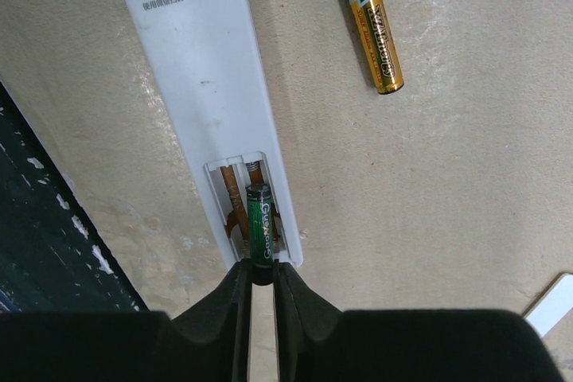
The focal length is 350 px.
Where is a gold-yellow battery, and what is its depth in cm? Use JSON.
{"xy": [366, 20], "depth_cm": 11.7}
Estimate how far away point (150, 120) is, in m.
0.140
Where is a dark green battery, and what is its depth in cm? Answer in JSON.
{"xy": [258, 191], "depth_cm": 13.2}
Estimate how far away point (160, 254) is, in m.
0.178
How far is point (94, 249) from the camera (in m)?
0.171
